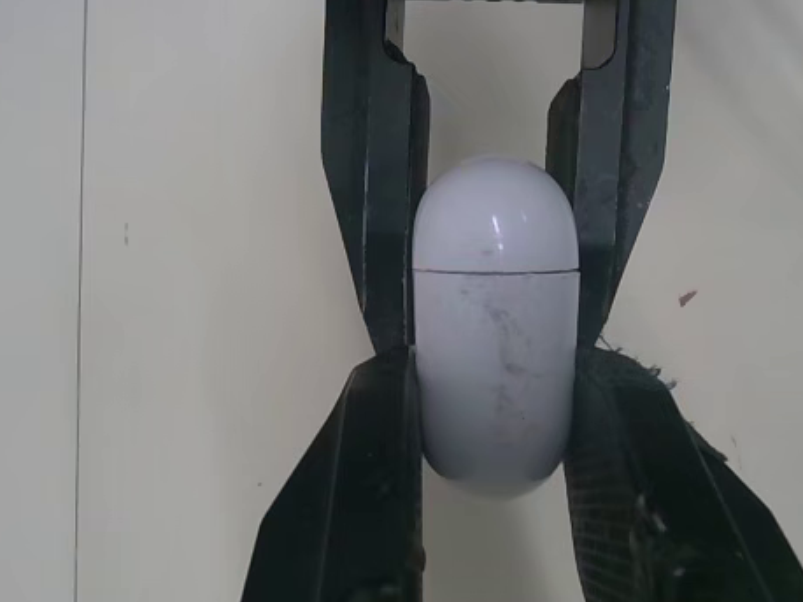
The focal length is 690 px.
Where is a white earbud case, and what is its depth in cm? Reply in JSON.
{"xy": [495, 343], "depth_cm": 8.0}
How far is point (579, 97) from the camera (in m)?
0.10
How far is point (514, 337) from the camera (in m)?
0.08
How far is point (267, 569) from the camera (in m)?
0.06
